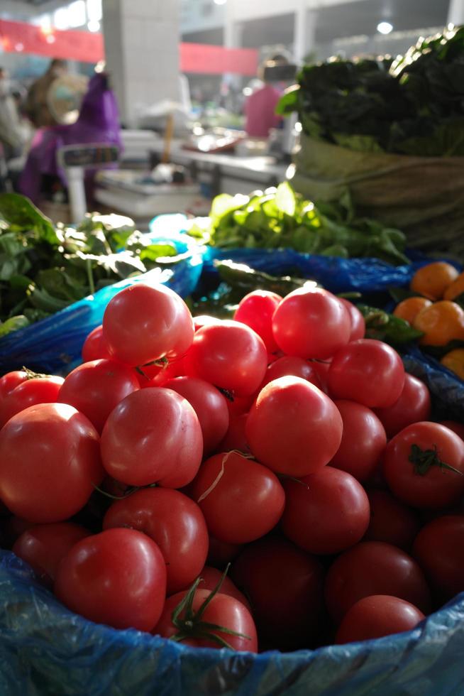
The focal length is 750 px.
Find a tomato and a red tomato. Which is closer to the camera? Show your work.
Tomato: at (282, 591), depth ~ 51.7 cm
Red tomato: at (114, 579), depth ~ 45.2 cm
Comparison: 45.2 < 51.7
Closer: red tomato
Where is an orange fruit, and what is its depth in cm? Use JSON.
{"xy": [433, 280], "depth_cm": 88.4}
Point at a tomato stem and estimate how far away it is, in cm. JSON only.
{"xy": [195, 618], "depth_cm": 45.5}
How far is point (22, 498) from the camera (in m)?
0.489
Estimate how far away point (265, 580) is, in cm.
51.9
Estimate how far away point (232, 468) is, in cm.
51.6
